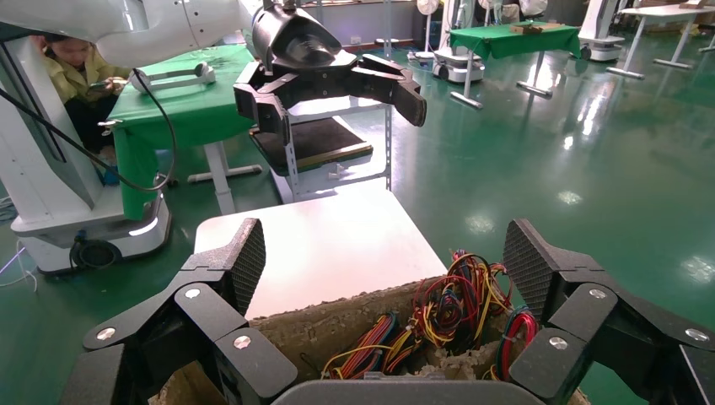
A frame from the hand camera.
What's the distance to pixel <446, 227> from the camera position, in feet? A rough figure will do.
7 feet

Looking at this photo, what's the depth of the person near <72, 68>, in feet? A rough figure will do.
6 feet

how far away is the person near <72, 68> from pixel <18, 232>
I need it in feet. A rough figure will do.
3 feet

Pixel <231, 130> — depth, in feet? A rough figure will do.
5 feet

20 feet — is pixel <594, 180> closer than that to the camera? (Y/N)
Y

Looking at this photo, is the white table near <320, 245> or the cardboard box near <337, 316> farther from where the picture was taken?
the white table

